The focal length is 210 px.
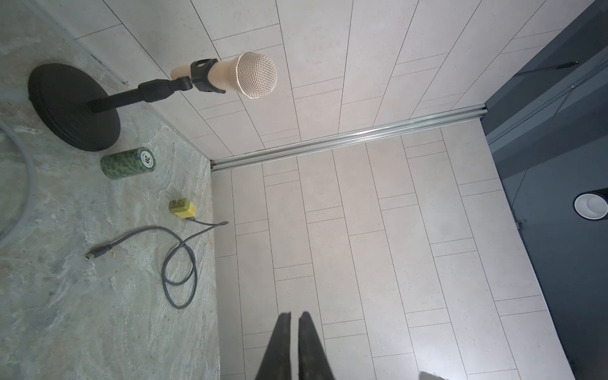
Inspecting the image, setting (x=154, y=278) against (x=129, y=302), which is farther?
(x=154, y=278)

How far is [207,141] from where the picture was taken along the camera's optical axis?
65.0 cm

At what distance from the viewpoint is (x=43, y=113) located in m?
0.268

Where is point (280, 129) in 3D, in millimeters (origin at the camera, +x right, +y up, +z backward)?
(-46, 203, -657)

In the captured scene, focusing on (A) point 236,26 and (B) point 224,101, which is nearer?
(A) point 236,26

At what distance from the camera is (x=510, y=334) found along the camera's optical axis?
1.918 ft

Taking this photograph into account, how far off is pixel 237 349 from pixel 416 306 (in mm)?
550

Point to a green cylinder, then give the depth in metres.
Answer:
(127,162), 0.333 metres

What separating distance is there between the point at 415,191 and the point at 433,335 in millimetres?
399

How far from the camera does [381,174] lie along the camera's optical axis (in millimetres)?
723

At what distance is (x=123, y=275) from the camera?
344 mm

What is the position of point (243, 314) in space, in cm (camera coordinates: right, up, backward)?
(-16.1, -33.9, -66.6)

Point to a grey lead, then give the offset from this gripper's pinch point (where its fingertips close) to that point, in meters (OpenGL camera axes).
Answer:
(154, 227), offset (-0.280, 0.000, -0.325)

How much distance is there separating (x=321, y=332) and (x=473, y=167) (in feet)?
2.281

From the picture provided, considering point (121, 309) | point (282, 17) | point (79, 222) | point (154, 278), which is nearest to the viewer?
point (79, 222)

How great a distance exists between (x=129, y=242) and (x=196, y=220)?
21.6cm

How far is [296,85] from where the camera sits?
50.7cm

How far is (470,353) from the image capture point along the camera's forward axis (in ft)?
1.916

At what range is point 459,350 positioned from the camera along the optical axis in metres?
0.589
